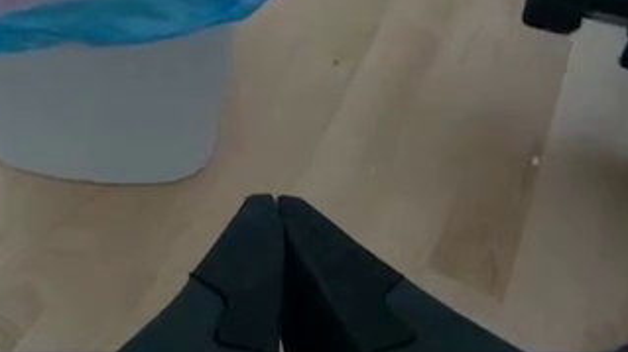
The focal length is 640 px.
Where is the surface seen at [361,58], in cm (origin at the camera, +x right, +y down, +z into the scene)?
(3.1, -8.2, 44.7)

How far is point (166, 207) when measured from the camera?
36.4 centimetres

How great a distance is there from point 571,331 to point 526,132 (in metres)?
0.129

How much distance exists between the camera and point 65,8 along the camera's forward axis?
0.587 feet

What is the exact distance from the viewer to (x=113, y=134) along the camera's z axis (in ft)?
1.039

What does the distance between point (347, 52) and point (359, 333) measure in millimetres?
395

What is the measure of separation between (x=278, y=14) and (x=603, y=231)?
0.820ft

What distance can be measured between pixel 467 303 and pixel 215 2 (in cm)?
23.7

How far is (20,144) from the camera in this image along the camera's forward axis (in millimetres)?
332

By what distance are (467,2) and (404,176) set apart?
0.565 ft

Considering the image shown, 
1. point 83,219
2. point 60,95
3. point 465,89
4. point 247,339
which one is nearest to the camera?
point 247,339

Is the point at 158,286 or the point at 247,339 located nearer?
the point at 247,339

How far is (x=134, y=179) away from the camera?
36.0cm

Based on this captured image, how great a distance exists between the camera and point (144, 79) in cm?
27.7

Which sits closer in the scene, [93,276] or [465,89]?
[93,276]

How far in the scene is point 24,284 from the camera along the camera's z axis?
328 millimetres

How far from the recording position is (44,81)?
0.273 metres

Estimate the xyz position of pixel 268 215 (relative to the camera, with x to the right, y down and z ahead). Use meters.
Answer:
(-0.007, 0.006, 0.098)

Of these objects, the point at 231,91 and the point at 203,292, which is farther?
the point at 231,91

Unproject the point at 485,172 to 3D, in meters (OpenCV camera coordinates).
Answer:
(0.102, -0.003, 0.408)

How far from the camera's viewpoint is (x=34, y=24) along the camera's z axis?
17.7cm

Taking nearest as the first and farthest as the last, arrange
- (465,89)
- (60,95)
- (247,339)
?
(247,339)
(60,95)
(465,89)

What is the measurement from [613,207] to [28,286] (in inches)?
13.33
